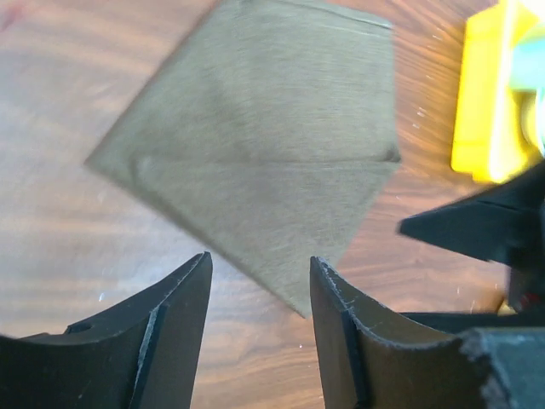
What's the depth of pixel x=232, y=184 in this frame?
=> 12 inches
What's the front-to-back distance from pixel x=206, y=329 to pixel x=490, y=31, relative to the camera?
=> 6 inches
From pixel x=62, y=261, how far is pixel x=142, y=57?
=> 6 inches
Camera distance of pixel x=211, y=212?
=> 12 inches
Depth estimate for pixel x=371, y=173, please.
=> 16 inches
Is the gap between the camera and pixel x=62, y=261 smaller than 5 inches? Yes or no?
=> No
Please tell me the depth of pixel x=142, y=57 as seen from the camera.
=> 10 inches
